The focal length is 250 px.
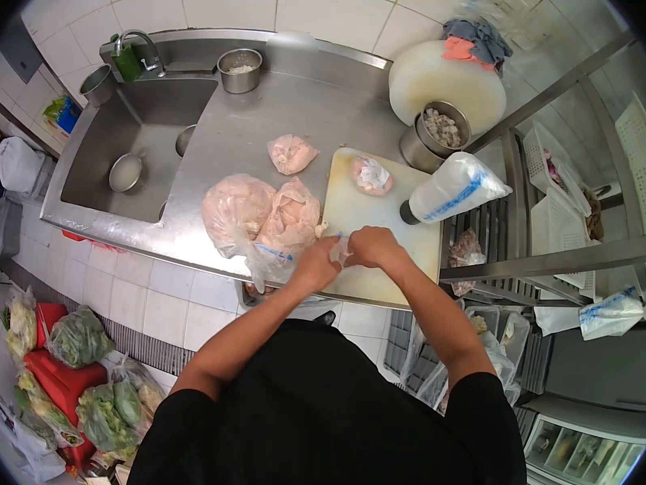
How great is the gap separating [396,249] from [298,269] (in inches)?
7.22

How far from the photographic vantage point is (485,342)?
1192 millimetres

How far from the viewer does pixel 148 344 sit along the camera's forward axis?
122.6 centimetres

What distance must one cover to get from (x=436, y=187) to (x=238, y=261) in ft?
1.575

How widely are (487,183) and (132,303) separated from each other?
1.806 meters

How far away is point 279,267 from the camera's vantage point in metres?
0.564

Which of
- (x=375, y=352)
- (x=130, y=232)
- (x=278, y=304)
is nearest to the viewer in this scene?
(x=278, y=304)

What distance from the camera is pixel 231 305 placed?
1.396m

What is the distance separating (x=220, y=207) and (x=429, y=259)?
54.4cm

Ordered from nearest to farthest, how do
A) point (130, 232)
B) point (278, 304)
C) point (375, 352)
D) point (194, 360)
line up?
point (194, 360) < point (278, 304) < point (130, 232) < point (375, 352)

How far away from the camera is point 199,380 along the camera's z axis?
11.15 inches

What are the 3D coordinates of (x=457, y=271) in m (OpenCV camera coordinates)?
(0.493, 0.104, 0.815)

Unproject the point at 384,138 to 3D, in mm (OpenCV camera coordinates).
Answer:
(197, -333, 733)

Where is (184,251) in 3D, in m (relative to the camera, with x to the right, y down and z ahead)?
(-0.351, 0.021, 0.565)

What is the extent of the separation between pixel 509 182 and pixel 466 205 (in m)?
0.288

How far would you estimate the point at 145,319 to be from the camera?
1.230m

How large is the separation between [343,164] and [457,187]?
0.332 meters

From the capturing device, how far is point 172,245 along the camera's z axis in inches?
22.21

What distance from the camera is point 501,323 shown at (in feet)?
4.450

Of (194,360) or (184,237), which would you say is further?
(184,237)

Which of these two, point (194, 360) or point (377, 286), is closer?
point (194, 360)

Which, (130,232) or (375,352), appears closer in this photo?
(130,232)

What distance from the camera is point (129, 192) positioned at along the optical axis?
80.4cm
